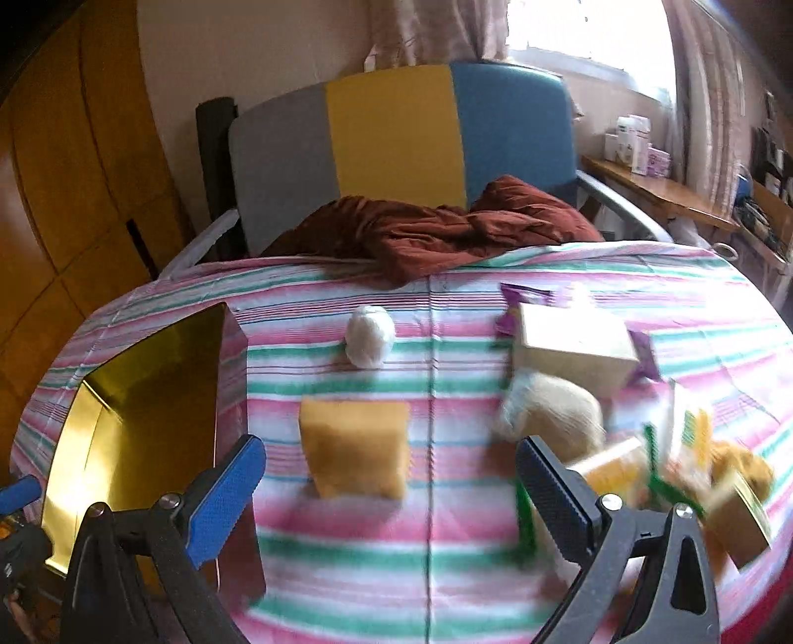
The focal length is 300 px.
Counting pixel columns from the left edge, does the cardboard box at pixel [575, 347] come after the middle column?
yes
In pixel coordinates where y counts downward from the top row, which of the yellow sponge or the white ball has the larger y value?
the yellow sponge
